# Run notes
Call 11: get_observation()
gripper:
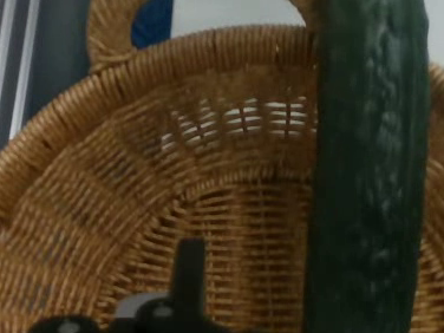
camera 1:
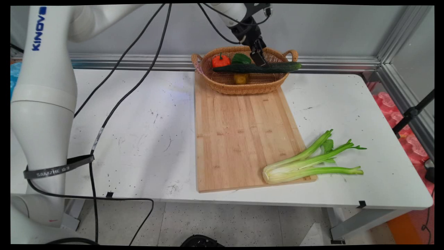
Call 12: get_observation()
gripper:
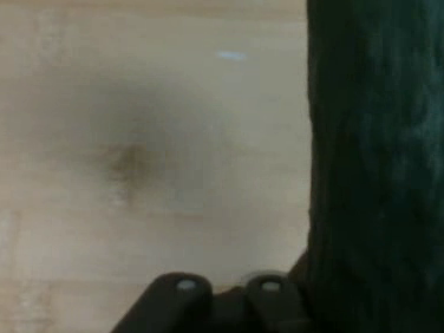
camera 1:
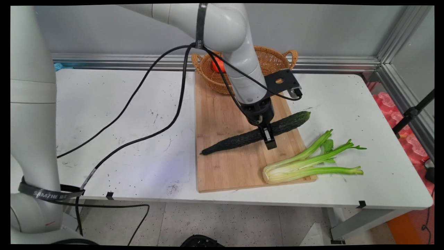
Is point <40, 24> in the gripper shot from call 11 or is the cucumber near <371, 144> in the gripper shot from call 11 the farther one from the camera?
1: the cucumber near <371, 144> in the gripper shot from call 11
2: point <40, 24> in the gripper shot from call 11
2
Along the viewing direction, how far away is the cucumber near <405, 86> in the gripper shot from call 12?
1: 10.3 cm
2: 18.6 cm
1
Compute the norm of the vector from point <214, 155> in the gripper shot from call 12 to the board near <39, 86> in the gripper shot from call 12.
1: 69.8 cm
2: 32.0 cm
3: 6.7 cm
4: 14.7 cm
3
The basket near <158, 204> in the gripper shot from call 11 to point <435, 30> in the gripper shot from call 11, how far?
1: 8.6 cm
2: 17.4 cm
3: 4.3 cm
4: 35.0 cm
2
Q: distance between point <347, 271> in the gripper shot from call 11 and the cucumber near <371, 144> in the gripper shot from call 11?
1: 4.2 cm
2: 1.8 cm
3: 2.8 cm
1
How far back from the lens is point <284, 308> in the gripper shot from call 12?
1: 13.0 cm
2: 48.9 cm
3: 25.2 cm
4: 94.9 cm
1
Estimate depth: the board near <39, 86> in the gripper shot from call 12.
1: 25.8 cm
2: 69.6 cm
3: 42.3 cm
1
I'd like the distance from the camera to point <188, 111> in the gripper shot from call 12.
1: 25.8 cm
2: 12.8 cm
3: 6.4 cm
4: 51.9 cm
1
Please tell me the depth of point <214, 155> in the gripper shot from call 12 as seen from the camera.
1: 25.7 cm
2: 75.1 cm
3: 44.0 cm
1
